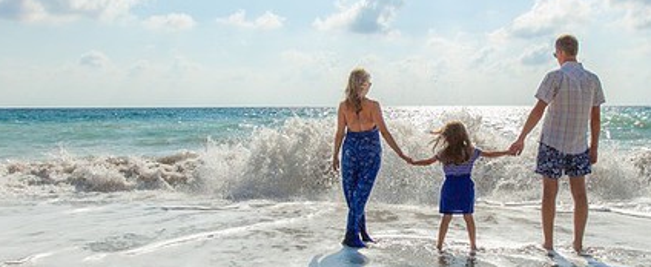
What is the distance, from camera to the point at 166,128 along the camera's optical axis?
3308 cm

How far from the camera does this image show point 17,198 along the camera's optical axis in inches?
435

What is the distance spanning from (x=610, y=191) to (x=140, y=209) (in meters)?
7.05

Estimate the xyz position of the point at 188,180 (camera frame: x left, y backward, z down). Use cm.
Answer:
(232, -1269, 83)

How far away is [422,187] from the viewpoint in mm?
10740

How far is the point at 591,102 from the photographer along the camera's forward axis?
578 cm

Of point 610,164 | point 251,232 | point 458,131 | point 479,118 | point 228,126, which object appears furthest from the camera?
point 228,126

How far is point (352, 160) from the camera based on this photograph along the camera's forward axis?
6.58 m

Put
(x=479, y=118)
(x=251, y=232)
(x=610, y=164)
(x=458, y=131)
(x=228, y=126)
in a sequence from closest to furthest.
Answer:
(x=458, y=131), (x=251, y=232), (x=610, y=164), (x=479, y=118), (x=228, y=126)

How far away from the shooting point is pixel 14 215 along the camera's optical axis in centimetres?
907

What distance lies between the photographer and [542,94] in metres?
5.90

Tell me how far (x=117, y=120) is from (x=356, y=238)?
40.0 m

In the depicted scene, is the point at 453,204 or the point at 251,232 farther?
the point at 251,232

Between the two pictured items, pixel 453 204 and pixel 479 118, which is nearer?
pixel 453 204

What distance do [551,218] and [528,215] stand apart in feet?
8.32

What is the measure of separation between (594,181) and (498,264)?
20.6 feet

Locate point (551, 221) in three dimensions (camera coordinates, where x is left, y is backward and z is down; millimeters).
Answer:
(-2005, -5847, 785)

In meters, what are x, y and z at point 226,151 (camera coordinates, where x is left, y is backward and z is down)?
(1.73, -13.12, 0.34)

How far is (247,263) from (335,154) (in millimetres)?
1539

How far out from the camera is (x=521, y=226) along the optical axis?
24.4 ft

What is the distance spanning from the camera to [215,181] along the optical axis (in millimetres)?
12171

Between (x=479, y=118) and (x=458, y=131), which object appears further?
(x=479, y=118)

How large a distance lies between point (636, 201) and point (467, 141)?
475 centimetres
